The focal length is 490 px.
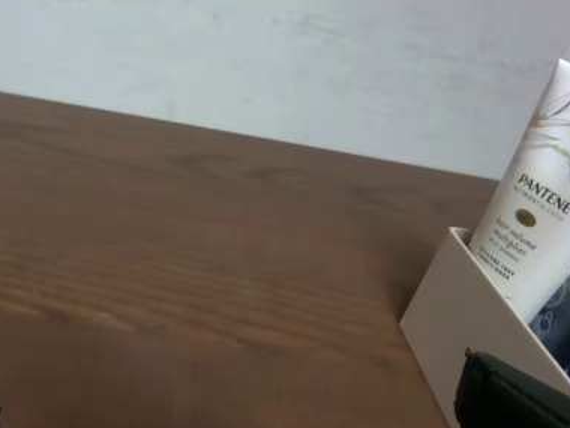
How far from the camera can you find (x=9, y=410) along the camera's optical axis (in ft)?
0.789

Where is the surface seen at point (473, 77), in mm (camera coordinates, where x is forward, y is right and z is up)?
(602, 217, 160)

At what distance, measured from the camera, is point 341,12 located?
21.52 inches

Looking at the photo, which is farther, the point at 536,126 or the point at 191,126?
the point at 191,126

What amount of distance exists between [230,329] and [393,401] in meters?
0.114

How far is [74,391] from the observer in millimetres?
261

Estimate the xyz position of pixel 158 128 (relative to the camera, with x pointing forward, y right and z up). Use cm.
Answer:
(57.2, -15.3, 10.3)

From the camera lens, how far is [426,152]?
2.138 ft

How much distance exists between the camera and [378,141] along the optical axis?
63.8 centimetres

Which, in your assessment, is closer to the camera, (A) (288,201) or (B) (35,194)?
(B) (35,194)

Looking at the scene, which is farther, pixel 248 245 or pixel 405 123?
pixel 405 123

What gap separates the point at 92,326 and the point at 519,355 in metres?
0.245

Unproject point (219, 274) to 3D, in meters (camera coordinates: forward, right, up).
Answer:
(0.380, -0.052, -0.047)

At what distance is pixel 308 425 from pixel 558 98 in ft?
0.743

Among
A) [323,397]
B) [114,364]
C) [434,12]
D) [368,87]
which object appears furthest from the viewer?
[368,87]

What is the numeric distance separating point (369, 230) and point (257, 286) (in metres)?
0.158

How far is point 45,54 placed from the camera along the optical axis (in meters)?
0.538

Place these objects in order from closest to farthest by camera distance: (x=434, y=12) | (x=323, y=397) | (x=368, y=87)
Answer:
(x=323, y=397), (x=434, y=12), (x=368, y=87)

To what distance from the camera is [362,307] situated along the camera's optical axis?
0.392 metres

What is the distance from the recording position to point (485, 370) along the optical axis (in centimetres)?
9.2

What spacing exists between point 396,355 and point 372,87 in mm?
347

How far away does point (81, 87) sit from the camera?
0.564 meters

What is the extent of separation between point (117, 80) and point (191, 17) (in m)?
0.117
